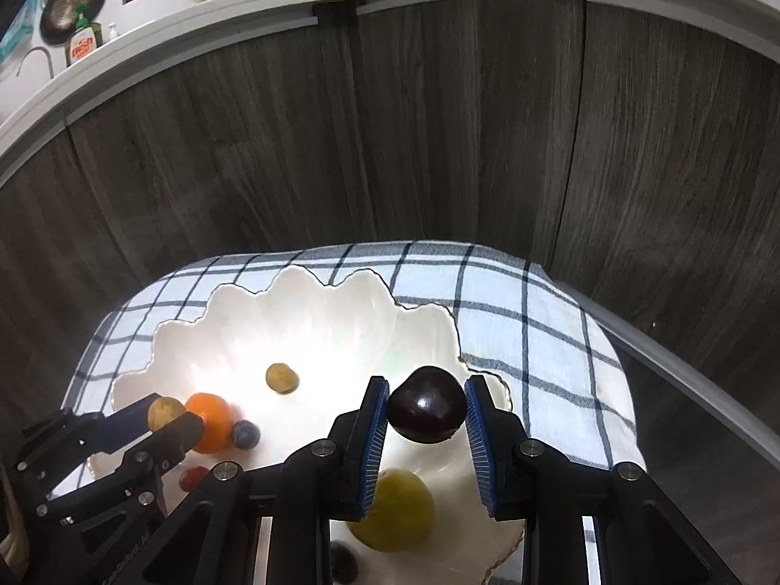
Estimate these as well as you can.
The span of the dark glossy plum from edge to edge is 2.8 centimetres.
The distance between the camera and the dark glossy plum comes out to 10.7 centimetres.
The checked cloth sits 25.7 centimetres from the camera.
